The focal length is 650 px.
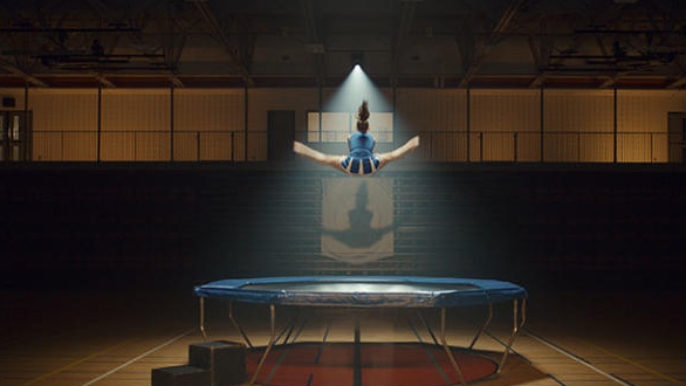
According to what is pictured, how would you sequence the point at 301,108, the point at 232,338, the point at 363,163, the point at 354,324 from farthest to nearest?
the point at 301,108 > the point at 354,324 > the point at 232,338 > the point at 363,163

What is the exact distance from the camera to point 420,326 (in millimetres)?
9509

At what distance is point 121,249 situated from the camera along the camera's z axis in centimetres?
1667

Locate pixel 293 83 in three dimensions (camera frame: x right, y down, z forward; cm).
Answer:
(-142, -312, 1898)

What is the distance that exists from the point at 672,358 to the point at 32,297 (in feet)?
43.4

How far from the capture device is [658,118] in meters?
19.0

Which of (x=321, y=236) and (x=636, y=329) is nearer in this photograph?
(x=636, y=329)

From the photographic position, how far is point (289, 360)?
21.2ft

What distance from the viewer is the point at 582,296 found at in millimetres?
15153

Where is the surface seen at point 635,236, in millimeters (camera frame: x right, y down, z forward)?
(7480, 1127, 16379)

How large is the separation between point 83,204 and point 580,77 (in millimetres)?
13746

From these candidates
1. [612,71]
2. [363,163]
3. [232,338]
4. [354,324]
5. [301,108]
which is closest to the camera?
[363,163]

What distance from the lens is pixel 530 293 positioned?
16.1 meters

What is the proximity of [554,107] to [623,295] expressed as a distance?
239 inches

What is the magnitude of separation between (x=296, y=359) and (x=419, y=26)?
1153cm

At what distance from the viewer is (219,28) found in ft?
45.7

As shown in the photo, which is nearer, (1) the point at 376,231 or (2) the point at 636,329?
(2) the point at 636,329

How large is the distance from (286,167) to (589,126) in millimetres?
8987

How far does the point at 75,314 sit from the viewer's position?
36.7 feet

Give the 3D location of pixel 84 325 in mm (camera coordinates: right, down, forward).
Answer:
(-3796, 1962, 9533)

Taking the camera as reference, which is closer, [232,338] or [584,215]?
[232,338]

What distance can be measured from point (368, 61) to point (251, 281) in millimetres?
12059

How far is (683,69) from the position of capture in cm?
1719
